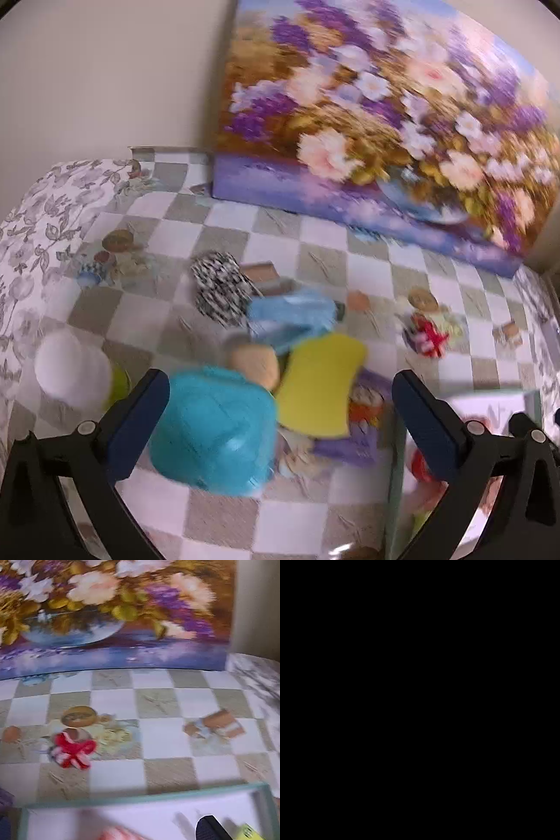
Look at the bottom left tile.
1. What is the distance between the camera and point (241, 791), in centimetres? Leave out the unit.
24
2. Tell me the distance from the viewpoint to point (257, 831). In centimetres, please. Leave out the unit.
21
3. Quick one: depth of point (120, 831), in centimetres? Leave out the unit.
16
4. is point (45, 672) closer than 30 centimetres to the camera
No
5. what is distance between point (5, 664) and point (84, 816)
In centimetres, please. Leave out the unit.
30
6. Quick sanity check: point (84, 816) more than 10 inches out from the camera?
No
